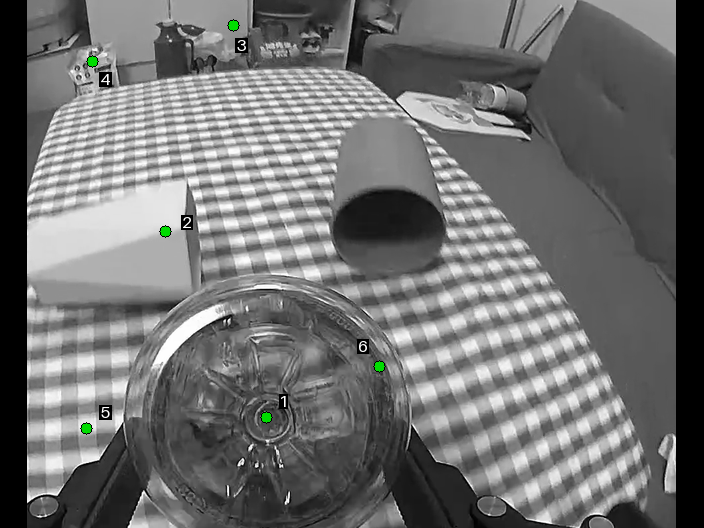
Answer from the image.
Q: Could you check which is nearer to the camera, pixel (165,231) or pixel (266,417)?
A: Pixel (266,417).
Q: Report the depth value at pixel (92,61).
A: About 127.6 centimeters.
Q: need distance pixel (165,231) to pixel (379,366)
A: About 13.3 centimeters.
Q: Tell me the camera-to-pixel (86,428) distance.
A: About 15.8 centimeters.
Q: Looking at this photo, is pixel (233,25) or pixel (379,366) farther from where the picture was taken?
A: Pixel (233,25).
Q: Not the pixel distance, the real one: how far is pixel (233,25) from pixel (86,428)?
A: About 179.7 centimeters.
